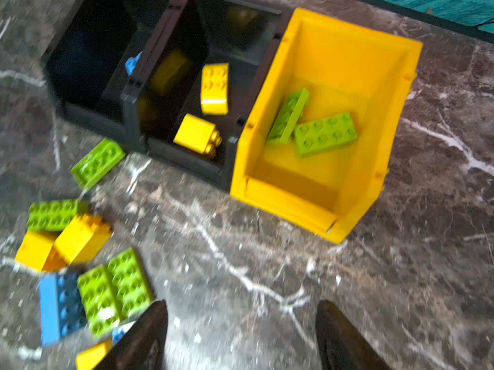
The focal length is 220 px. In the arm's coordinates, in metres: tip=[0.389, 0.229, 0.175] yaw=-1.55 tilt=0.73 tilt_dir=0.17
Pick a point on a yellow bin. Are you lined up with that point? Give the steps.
Yellow bin: pixel (382, 117)
Where the gripper would land, going straight down: (256, 272)
Error right in the picture ≈ 0.121 m
Error up in the picture ≈ 0.134 m
Picture right, in the arm's axes = (cos(yaw), sin(yaw)) = (cos(-1.55), sin(-1.55)) = (0.021, -1.000)
Picture up, in the arm's axes = (-sin(yaw), cos(yaw)) = (1.000, 0.021)
Move = error right · picture right + error up · picture up = 0.121 · (0.021, -1.000) + 0.134 · (1.000, 0.021) = (0.137, -0.118) m
Goal = tip + move = (0.389, 0.229) + (0.137, -0.118) = (0.526, 0.111) m
Distance to move = √(0.137² + (-0.118)²) = 0.181 m
Lined up (within 0.02 m)? 0.181 ≥ 0.02, so no
